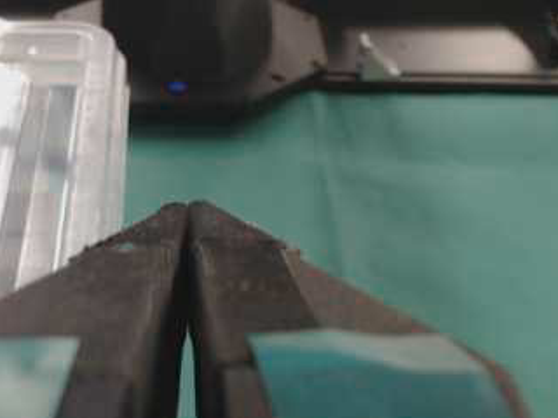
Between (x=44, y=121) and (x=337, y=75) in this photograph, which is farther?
(x=337, y=75)

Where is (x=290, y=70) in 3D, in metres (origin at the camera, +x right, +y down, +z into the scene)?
(0.008, -0.098, 0.788)

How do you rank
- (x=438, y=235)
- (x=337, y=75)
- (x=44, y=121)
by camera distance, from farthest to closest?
1. (x=337, y=75)
2. (x=438, y=235)
3. (x=44, y=121)

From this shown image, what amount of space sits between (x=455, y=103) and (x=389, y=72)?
0.054 metres

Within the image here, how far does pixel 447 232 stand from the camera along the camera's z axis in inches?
26.42

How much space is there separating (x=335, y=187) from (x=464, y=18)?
0.296 m

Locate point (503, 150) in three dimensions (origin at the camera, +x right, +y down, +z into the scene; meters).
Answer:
(0.149, -0.039, 0.757)

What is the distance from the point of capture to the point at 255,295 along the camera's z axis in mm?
108

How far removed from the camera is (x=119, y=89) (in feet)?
1.535

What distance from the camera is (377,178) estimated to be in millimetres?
716

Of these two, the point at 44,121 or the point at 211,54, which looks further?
the point at 211,54

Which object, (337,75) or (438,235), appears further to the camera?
(337,75)

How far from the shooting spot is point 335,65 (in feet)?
2.761

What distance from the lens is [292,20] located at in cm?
85.7

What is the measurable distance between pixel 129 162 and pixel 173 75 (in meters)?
0.089

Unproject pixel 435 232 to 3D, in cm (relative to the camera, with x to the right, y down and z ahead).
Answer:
(9.2, 1.4, 67.0)

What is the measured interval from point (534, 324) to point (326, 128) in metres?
0.223

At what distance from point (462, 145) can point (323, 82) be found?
11.3cm

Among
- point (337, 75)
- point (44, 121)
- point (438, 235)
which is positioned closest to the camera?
point (44, 121)

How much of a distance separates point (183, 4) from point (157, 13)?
2.0cm

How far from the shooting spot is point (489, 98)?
822 millimetres

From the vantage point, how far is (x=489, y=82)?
0.826 meters

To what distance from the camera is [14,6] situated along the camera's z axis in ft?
2.969
